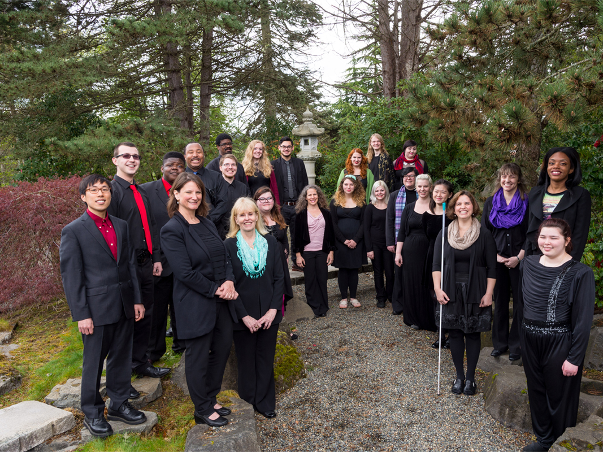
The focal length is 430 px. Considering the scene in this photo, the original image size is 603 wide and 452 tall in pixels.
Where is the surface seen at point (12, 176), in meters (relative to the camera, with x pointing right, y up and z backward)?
(-10.50, 1.80, -16.06)

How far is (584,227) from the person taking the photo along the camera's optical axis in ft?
11.8

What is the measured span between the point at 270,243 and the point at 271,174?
265 centimetres

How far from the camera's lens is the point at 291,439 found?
334cm

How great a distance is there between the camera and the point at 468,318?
3720 mm

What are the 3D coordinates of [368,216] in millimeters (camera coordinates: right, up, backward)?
(911, 135, -5835)

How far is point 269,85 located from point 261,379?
36.2ft

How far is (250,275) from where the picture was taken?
3.50 metres

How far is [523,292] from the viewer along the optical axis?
10.1 feet

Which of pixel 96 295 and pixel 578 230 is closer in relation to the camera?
pixel 96 295

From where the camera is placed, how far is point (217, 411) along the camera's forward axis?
3.19 meters

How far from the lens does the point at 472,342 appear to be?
3767mm

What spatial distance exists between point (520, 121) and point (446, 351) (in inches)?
103

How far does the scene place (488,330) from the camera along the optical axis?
148 inches

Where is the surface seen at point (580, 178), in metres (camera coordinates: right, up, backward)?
(2.36, 0.40, -3.57)

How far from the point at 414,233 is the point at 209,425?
310 cm

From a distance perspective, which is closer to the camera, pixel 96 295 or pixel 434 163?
pixel 96 295

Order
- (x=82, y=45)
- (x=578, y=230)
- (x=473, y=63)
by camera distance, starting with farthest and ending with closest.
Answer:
(x=82, y=45) > (x=473, y=63) > (x=578, y=230)

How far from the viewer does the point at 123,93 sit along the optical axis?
11397 mm

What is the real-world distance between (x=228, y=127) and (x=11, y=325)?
1499 centimetres

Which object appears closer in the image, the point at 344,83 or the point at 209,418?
the point at 209,418

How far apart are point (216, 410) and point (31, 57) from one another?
8.55 metres

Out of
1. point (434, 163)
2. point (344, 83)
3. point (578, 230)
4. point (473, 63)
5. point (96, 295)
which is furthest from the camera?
point (344, 83)
